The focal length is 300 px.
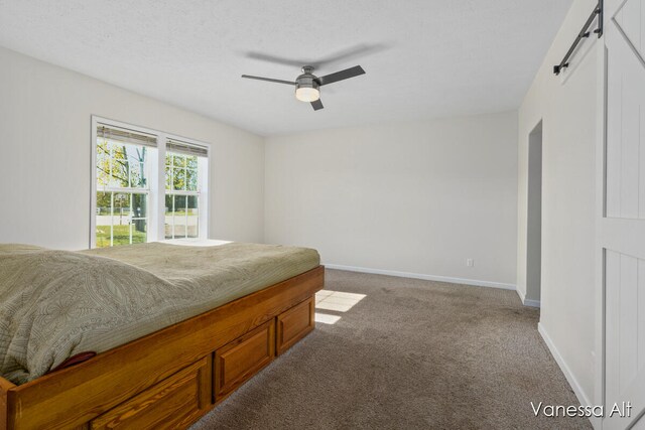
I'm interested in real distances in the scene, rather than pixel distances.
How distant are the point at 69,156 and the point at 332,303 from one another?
10.7 feet

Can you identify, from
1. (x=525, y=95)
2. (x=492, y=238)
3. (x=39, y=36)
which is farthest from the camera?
(x=492, y=238)

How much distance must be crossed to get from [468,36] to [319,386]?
2875mm

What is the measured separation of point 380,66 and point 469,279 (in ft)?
10.8

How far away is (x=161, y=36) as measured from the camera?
2.50m

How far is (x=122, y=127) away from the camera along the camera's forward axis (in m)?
3.64

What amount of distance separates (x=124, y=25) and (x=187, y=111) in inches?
84.8

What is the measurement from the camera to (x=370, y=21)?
228 centimetres

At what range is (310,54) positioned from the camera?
2773mm

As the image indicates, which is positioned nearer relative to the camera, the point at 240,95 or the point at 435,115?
the point at 240,95

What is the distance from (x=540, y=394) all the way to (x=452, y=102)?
3347 mm

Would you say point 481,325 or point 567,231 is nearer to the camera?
point 567,231

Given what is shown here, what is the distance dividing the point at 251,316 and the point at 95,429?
3.06 feet

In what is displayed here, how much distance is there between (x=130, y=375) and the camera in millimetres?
1219

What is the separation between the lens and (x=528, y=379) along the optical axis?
204cm

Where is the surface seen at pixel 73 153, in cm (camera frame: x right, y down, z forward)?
(-264, -65, 319)

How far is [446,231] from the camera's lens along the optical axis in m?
4.66

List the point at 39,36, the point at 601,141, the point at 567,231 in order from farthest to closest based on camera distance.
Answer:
the point at 39,36, the point at 567,231, the point at 601,141

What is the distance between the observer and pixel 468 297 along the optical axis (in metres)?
3.88

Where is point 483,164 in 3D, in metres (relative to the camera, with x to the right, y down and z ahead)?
(2.35, -0.74, 4.41)

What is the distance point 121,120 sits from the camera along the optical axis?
3607 mm

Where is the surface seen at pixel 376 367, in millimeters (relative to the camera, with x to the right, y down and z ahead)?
(390, 1100, 2180)

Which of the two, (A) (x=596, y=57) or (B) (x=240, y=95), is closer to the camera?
(A) (x=596, y=57)
